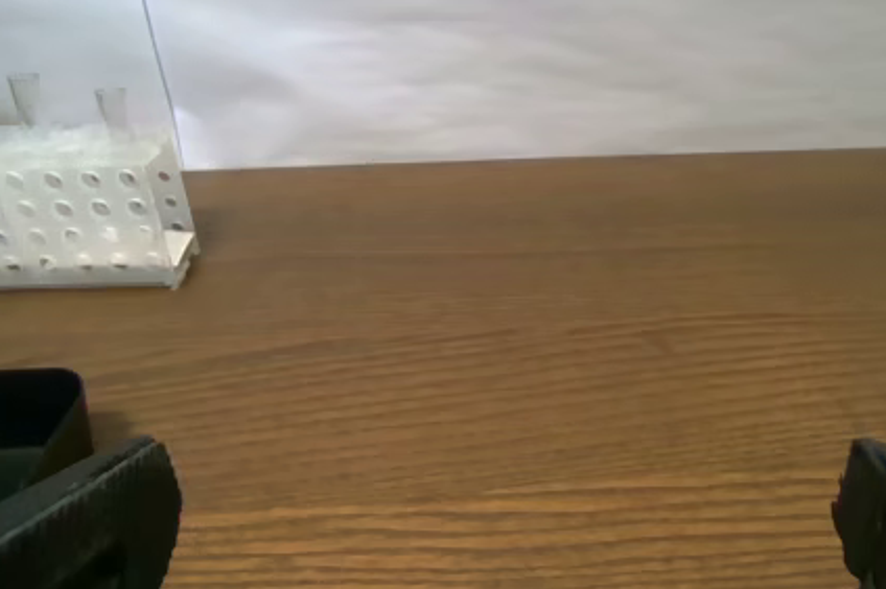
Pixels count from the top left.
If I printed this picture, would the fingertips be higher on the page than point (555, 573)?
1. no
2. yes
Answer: 2.
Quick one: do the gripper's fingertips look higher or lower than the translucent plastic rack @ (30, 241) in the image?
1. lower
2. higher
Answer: 1.
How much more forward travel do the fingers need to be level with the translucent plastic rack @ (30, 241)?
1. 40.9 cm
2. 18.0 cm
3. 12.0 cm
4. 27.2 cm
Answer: 4.
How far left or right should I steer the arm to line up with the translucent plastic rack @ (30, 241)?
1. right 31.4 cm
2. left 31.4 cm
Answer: 2.
